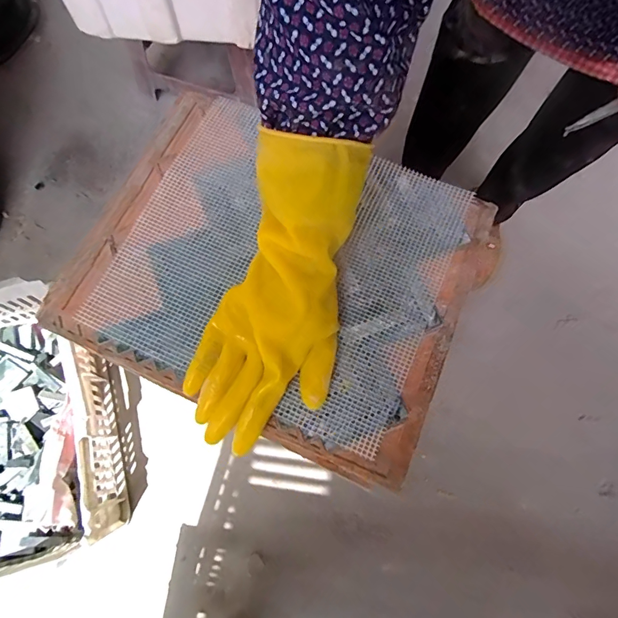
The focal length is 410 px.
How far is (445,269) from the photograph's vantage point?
40.3 centimetres

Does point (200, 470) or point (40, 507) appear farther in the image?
point (200, 470)

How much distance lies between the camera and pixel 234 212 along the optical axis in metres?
0.411

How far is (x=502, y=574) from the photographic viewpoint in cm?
64.9

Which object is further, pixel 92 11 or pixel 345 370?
pixel 92 11

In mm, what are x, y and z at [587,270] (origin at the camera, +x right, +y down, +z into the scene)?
(605, -84, 897)

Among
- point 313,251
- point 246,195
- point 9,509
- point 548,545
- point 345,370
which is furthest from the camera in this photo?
point 548,545

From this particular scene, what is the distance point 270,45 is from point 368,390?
27.5 centimetres

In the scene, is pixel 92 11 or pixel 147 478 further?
pixel 147 478

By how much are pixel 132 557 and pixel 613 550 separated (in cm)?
74.6

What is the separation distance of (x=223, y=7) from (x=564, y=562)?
0.932 metres

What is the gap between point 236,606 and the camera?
620 millimetres

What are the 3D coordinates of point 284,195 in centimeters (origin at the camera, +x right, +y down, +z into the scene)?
(-1.8, -8.3, 30.3)

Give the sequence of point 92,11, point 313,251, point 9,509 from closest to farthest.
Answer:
point 313,251 → point 92,11 → point 9,509

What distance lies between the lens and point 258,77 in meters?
0.279

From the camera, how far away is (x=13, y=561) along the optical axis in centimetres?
55.9

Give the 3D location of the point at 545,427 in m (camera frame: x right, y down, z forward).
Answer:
(0.420, 0.211, 0.735)

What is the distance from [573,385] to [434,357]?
1.783ft

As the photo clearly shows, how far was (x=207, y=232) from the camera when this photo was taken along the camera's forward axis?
0.406 meters

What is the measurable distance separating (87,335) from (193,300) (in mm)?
98

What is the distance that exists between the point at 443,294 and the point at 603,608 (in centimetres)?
58.2

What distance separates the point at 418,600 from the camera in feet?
2.091

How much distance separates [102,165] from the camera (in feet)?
2.748
